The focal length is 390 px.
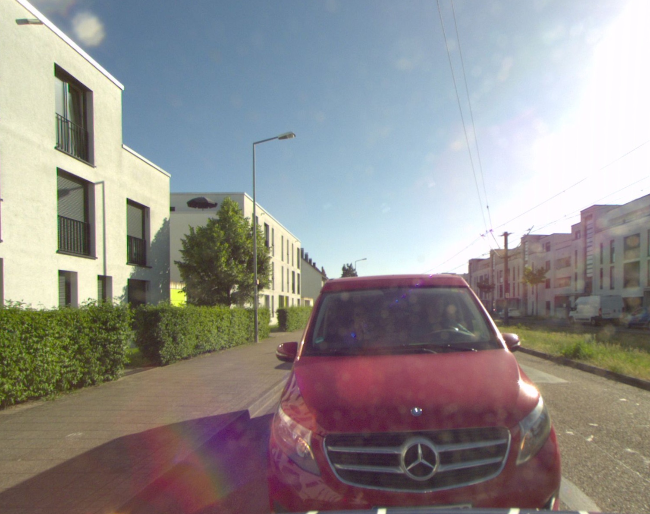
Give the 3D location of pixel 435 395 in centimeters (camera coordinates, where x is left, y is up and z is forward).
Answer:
(-72, -88, 233)

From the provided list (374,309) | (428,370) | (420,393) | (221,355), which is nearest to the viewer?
(420,393)

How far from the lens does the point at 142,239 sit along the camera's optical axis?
54.3ft

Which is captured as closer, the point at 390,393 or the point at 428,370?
the point at 390,393

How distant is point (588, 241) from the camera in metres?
44.0

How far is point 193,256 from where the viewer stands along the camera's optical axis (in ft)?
61.7

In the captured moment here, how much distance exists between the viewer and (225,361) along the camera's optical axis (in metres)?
11.6

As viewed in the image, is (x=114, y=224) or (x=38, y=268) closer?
(x=38, y=268)

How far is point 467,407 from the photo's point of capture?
7.18 ft

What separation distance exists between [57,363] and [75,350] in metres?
0.37

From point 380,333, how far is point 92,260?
11.1 metres

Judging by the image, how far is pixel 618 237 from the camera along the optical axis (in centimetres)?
3751

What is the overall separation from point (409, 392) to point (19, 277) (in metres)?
11.7

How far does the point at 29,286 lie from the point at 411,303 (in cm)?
1119

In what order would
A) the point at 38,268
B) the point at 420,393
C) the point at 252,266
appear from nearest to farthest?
the point at 420,393, the point at 38,268, the point at 252,266

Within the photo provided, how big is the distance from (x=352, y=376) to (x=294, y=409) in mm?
477

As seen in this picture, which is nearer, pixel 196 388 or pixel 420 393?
pixel 420 393

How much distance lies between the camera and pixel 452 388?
2406 millimetres

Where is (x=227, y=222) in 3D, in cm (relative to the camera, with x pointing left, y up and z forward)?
(412, 139, 1872)

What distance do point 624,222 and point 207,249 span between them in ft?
146

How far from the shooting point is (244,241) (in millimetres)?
17858

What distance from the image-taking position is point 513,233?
28138 mm

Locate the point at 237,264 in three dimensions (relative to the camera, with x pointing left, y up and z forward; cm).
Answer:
(360, -44, 1803)
